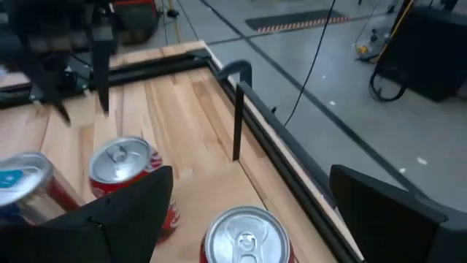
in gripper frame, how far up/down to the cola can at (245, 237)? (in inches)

2.5 in down.

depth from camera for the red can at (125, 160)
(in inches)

~8.2 in.

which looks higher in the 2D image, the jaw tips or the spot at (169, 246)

The jaw tips.

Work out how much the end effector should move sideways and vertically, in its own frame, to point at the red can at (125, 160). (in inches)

4.1 in left and 1.6 in down.

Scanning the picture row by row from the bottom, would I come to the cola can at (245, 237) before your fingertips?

Yep.

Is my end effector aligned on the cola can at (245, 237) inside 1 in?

Nope.

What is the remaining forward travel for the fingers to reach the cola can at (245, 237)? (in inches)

~1.0 in.

